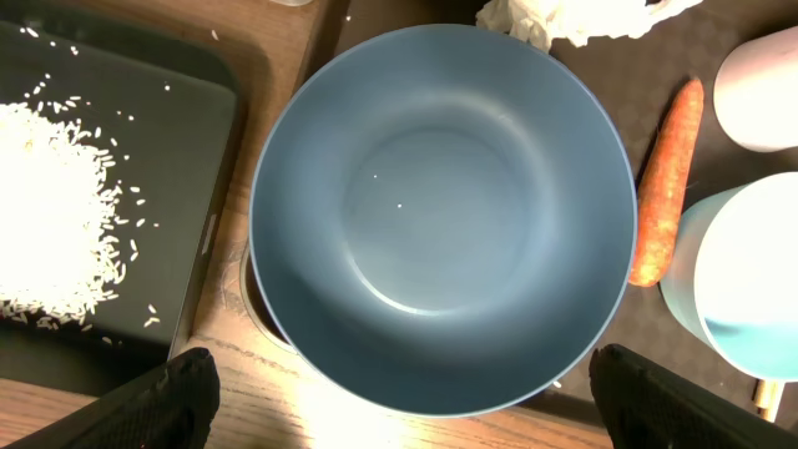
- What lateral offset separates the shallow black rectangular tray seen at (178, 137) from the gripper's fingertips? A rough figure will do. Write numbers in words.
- left: thirteen centimetres
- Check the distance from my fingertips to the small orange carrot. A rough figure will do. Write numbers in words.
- twenty-three centimetres
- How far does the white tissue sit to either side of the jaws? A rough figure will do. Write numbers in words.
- right: eight centimetres
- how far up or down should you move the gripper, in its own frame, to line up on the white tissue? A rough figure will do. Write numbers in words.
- up: eight centimetres
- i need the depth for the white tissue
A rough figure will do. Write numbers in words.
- twenty-four centimetres
